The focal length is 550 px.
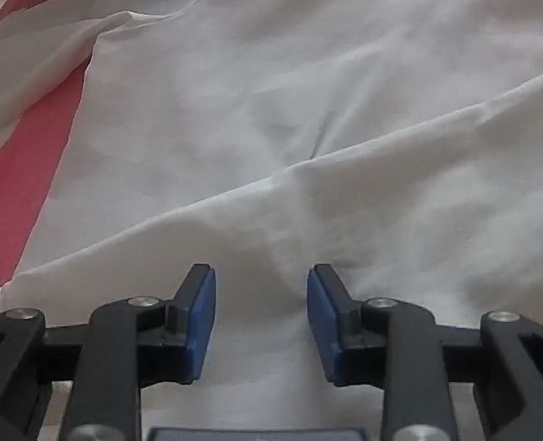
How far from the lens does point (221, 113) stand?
0.23 metres

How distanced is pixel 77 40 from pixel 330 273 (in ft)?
0.81

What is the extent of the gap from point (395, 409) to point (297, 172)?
0.12 meters

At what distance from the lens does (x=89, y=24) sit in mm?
302

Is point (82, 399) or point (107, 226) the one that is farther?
point (107, 226)

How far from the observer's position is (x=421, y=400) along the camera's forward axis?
0.223 ft

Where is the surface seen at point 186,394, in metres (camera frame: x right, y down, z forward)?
(-0.026, 0.054, 0.164)

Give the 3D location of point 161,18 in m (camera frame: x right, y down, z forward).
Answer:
(-0.060, -0.108, 0.280)

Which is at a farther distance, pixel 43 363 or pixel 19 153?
pixel 19 153

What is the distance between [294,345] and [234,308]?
23mm

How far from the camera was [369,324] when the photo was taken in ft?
0.33

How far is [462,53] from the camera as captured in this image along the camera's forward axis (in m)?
0.19

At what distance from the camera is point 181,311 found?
0.10m

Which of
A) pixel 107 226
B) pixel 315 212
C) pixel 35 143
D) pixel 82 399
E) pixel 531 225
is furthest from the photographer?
pixel 35 143

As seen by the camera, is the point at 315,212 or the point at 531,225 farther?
the point at 315,212

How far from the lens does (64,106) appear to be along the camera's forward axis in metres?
0.30

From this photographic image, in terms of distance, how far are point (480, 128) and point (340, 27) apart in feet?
0.30

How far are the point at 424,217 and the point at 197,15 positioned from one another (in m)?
0.17

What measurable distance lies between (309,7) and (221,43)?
0.05 meters

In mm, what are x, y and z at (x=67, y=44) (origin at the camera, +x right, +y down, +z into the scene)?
(-123, -104, 304)

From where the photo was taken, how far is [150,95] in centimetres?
25.4

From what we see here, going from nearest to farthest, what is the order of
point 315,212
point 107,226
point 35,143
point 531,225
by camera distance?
1. point 531,225
2. point 315,212
3. point 107,226
4. point 35,143

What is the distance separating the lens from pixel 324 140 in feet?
0.64
